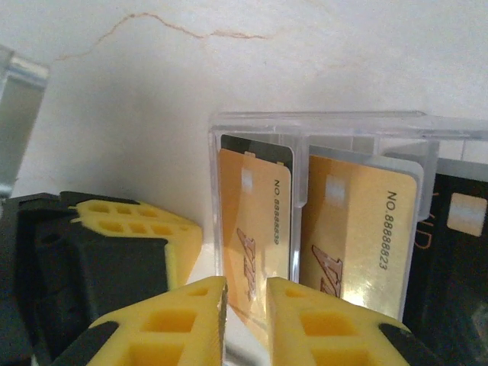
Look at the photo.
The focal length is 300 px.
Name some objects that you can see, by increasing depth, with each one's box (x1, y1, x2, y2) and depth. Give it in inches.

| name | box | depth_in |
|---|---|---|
| black card | [221, 134, 294, 173] | 4.2 |
| gold plastic card | [219, 149, 291, 346] | 4.7 |
| clear plastic object | [210, 111, 488, 282] | 4.9 |

